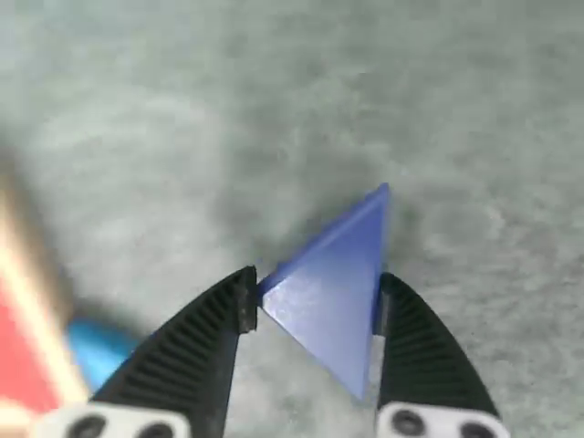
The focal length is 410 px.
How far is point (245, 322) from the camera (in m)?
0.11
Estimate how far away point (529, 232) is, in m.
0.12
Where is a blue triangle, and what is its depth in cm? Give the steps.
Position in the image: (321, 294)
Edges: (265, 278), (377, 291)
Size in the image = √((377 - 265)² + (291 - 278)²) = 113 px
Actual size ≈ 3.3 cm
Depth = focal length · actual size / size in the image = 410 · 3.3 / 113 = 12.0 cm
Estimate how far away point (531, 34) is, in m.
0.10
